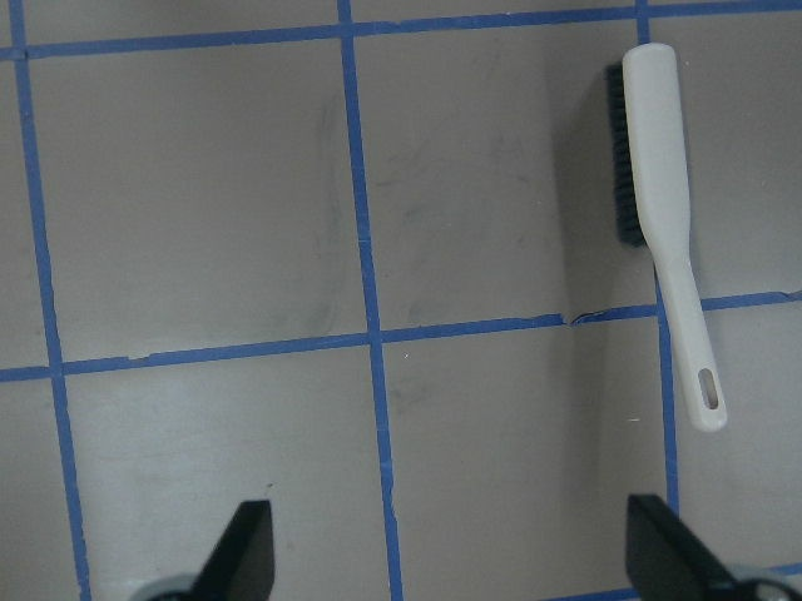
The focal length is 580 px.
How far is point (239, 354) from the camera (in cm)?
45.6
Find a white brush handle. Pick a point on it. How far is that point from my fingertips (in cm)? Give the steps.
Where the fingertips would meet: at (447, 514), depth ~ 16.0 cm
White brush handle: at (649, 63), depth ~ 42.0 cm
Ahead = object depth - fingertip depth = 42.0 - 16.0 = 26.0 cm
Right of the fingertips ~ 16.5 cm
Down from the fingertips ~ -23.0 cm
Total distance = sqrt(ahead**2 + right**2 + down**2) = sqrt(26.0**2 + 16.5**2 + (-23.0)**2) = 38.4 cm
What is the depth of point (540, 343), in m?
0.47
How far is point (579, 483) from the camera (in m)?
0.48
